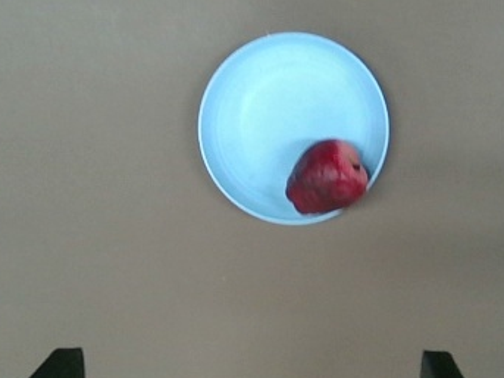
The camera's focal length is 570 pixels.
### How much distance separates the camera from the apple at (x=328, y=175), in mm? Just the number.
556

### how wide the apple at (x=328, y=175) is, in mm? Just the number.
84

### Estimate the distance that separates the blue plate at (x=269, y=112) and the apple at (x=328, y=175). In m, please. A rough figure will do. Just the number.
0.11

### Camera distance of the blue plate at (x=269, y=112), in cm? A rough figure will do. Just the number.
62

